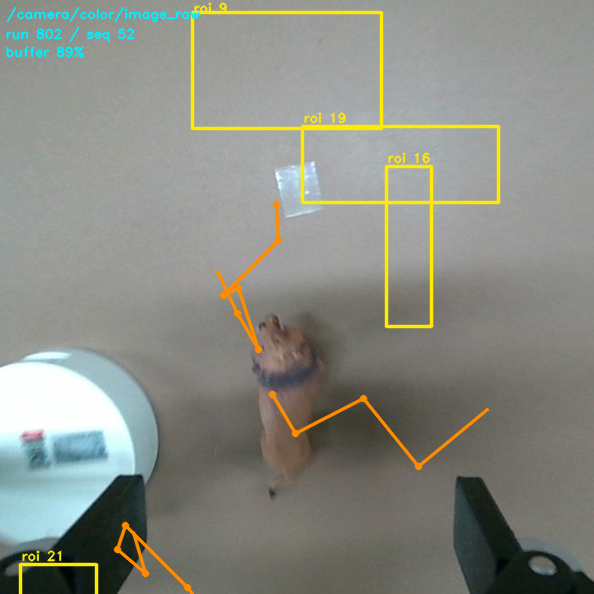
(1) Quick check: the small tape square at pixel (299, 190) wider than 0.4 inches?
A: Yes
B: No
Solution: A
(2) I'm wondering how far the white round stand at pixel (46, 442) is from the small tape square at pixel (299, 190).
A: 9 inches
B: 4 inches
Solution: A
